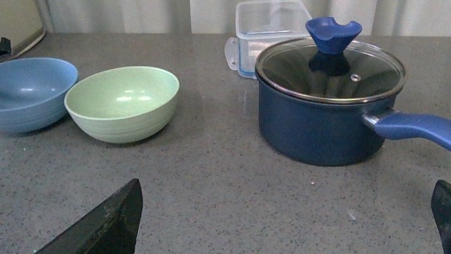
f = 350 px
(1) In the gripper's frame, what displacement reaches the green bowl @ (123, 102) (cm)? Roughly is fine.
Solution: left: 19 centimetres, down: 17 centimetres, forward: 35 centimetres
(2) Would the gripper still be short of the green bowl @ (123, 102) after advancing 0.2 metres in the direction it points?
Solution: yes
